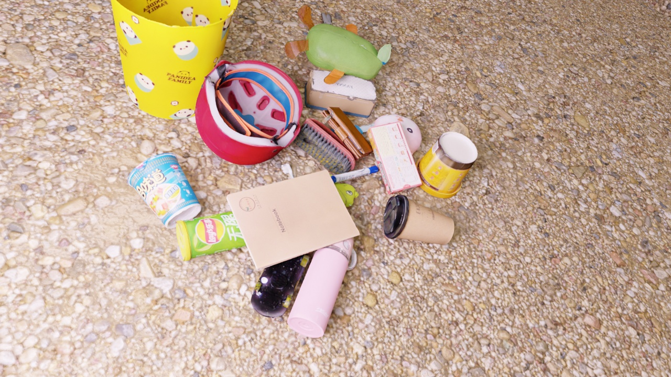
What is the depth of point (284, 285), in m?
0.824
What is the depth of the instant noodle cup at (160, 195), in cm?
85.8
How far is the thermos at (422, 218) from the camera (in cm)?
98.3
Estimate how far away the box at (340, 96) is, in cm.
117.1
